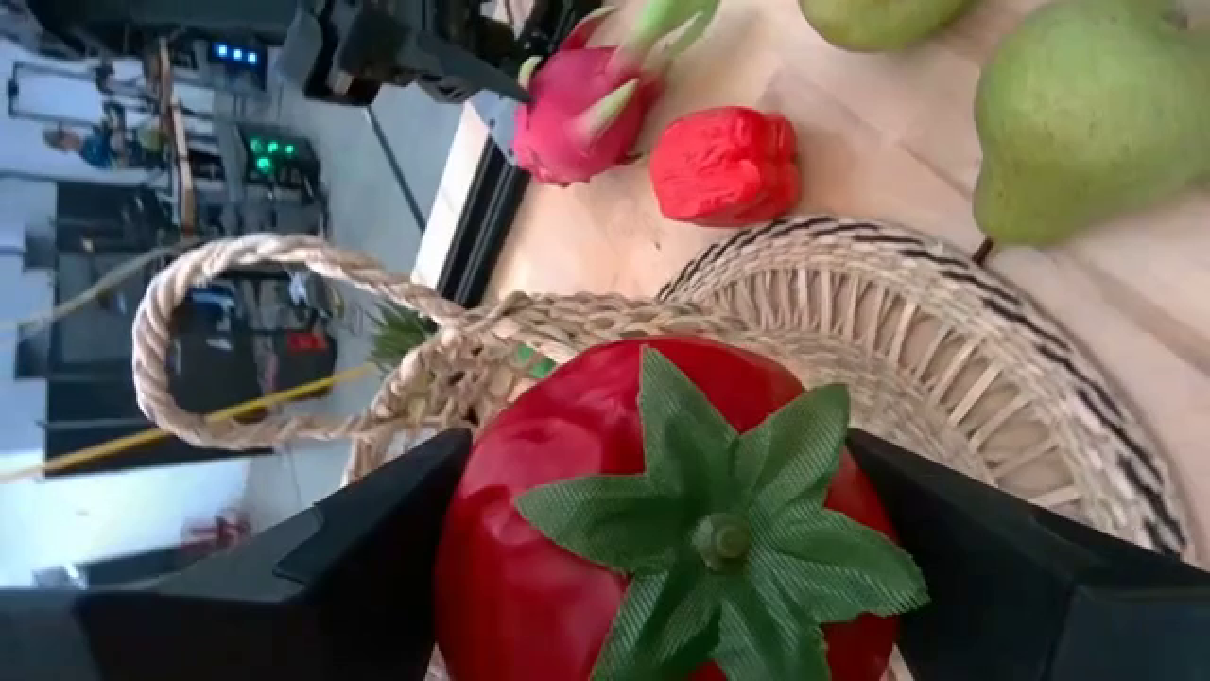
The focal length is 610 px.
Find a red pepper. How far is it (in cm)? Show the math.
Location: (725, 171)
Endpoints: (651, 166), (796, 166)
Size in the image = 796 - 651 = 145 px
Physical size ≈ 8.4 cm
Distance from the camera = focal length · physical size / size in the image = 610 · 8.4 / 145 = 35.3 cm
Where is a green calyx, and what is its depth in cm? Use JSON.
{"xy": [749, 564], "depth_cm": 7.1}
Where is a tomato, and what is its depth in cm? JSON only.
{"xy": [526, 598], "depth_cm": 7.3}
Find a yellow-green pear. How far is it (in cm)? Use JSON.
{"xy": [1093, 82], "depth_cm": 19.5}
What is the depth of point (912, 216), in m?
0.313
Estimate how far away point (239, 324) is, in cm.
387.9
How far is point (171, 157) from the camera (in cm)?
407.3
